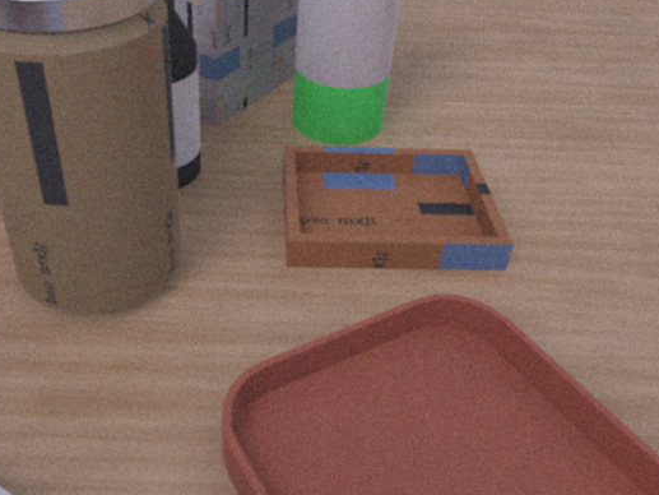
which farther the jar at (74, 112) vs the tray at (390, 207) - The tray
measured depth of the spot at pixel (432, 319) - 32 centimetres
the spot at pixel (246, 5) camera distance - 42 centimetres
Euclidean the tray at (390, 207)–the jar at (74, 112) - 20 centimetres
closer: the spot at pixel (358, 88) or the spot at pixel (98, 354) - The spot at pixel (98, 354)
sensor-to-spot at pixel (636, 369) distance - 32 centimetres
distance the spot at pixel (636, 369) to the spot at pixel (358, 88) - 21 centimetres
